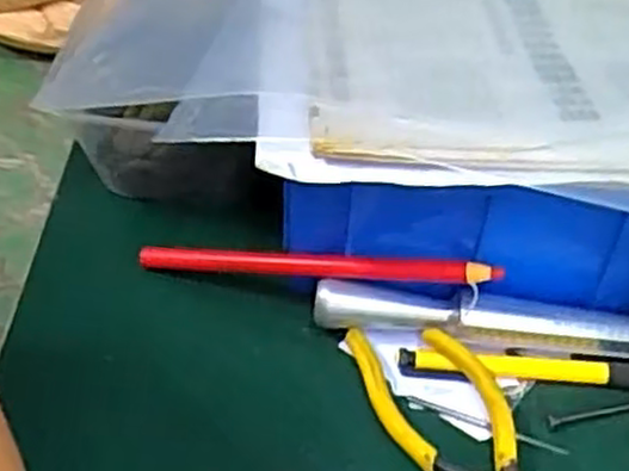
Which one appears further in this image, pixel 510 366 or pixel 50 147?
pixel 50 147

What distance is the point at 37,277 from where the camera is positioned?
1.284 ft

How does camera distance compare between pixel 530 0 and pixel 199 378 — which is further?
pixel 530 0

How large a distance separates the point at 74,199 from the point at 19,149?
1338mm

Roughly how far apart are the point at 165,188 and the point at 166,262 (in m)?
0.045

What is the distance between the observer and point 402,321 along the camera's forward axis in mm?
371

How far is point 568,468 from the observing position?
33.9 centimetres

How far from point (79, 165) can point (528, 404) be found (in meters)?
0.241

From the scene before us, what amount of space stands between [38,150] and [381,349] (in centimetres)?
141.4

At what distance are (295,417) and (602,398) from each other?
127 millimetres

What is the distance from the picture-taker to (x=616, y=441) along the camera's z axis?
0.343m

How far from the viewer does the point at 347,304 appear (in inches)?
14.57

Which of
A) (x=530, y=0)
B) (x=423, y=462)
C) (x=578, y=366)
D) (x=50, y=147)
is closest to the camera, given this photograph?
(x=423, y=462)

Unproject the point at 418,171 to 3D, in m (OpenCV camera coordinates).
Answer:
(0.037, -0.023, 0.317)

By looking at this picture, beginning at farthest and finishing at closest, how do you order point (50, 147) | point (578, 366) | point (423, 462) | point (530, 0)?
1. point (50, 147)
2. point (530, 0)
3. point (578, 366)
4. point (423, 462)

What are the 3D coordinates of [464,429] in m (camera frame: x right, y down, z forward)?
(0.061, 0.079, 0.352)

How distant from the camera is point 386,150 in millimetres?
314

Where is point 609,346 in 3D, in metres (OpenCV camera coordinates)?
(0.123, 0.047, 0.365)

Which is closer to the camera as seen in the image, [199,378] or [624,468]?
[624,468]

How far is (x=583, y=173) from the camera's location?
0.316 metres

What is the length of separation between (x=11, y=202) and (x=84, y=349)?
1.269 meters

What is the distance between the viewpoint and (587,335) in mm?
366

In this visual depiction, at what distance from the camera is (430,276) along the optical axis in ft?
1.169
